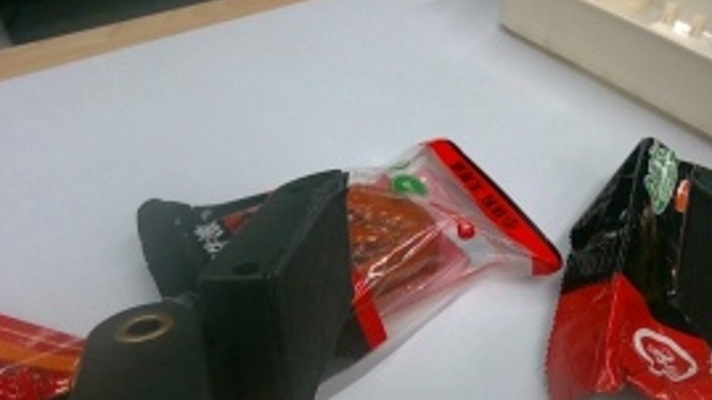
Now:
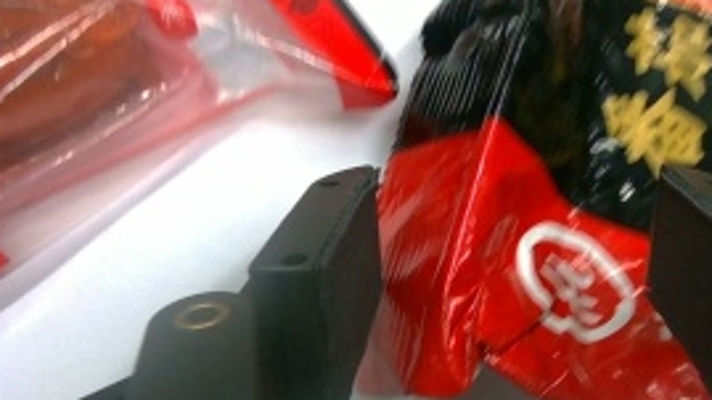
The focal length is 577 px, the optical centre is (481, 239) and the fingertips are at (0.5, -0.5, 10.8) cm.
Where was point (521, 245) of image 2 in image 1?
[635, 336]
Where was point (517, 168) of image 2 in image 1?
[632, 297]
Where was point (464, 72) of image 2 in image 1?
[597, 255]
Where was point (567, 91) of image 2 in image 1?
[651, 264]
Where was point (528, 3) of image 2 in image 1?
[629, 220]
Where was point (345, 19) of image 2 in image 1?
[532, 230]
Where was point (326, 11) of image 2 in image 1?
[522, 227]
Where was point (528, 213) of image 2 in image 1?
[637, 321]
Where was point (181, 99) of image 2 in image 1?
[456, 267]
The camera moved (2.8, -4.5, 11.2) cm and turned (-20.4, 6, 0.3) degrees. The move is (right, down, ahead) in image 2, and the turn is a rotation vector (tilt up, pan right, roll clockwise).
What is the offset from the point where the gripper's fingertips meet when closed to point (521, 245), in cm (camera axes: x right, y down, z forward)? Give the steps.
In image 1: (635, 336)
Lens distortion: small
Corrected for the turn = (635, 336) rotated by (20.4, -6, -0.3) degrees = (572, 128)
Shift in y = 128 - 245 = -117 px
Pixels from centre = 128 - 239 = -111 px
Depth = (focal length * move down - pixels from centre * move ahead) / shift = (577 * (-4.5) - (-111) * 11.2) / (-117) = (-2596.5 - (-1243.2)) / (-117) = -1353.3 / (-117) = 11.6 cm
Right of the camera = (x - centre x) * depth / focal length = (521 - 481) * 11.6 / 577 = 0.8 cm
Down from the camera = (y - centre y) * depth / focal length = (245 - 239) * 11.6 / 577 = 0.1 cm
From the fingertips = (right, down, depth) - fingertips = (0.8, 0.1, 11.6) - (0.5, -0.5, 10.8) = (0.3, 0.6, 0.8) cm
Between the fingers? maybe
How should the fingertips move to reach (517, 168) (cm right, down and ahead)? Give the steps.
In image 1: (632, 297)
Lens distortion: small
Corrected for the turn = (632, 297) rotated by (20.4, -6, -0.3) degrees = (571, 88)
Shift in y = 88 - 168 = -80 px
Pixels from centre = 88 - 239 = -151 px
Depth = (focal length * move down - pixels from centre * move ahead) / shift = (577 * (-4.5) - (-151) * 11.2) / (-80) = (-2596.5 - (-1691.2)) / (-80) = -905.3 / (-80) = 11.3 cm
Right of the camera = (x - centre x) * depth / focal length = (517 - 481) * 11.3 / 577 = 0.7 cm
Down from the camera = (y - centre y) * depth / focal length = (168 - 239) * 11.3 / 577 = -1.4 cm
From the fingertips = (right, down, depth) - fingertips = (0.7, -1.4, 11.3) - (0.5, -0.5, 10.8) = (0.2, -0.9, 0.5) cm
Between the fingers? maybe
